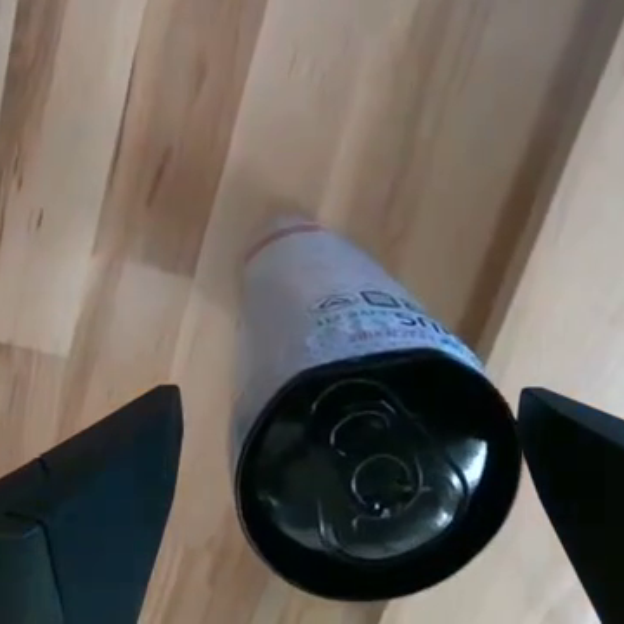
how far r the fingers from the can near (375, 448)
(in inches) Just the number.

0.4

